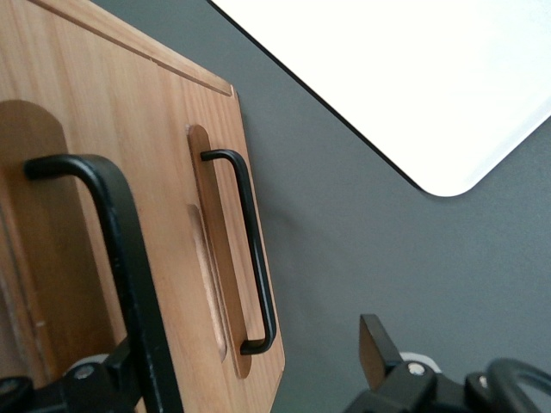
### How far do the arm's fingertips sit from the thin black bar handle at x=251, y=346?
Looks like 13.4 centimeters.

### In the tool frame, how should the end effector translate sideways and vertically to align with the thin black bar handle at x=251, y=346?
Go 1.4 centimeters to the left and 7.7 centimeters down.

